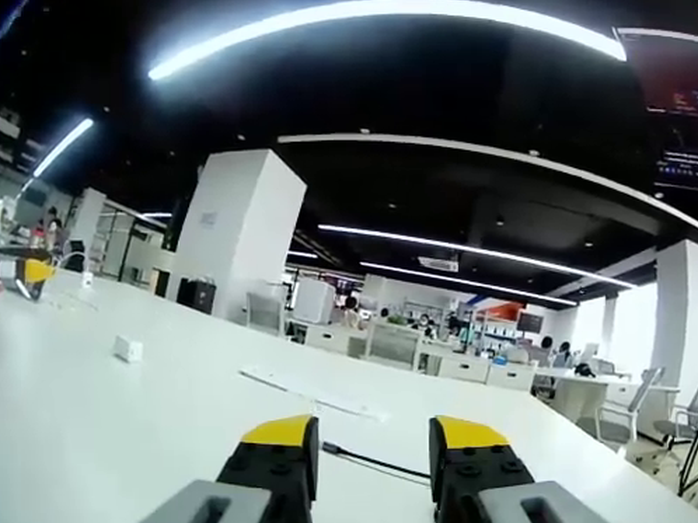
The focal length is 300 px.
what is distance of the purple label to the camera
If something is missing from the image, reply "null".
null

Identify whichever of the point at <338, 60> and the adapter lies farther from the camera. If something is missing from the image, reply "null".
The point at <338, 60> lies farther out.

